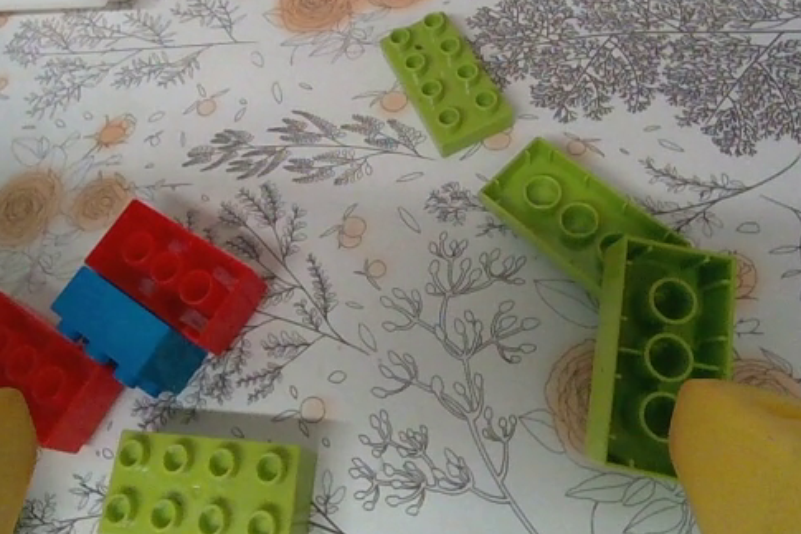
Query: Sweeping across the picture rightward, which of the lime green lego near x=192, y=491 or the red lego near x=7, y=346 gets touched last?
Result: the lime green lego
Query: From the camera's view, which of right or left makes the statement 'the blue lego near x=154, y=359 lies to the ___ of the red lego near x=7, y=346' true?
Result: right
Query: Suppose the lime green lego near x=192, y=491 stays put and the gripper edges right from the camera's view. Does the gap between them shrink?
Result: no
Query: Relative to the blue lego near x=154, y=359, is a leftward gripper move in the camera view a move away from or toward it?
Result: toward
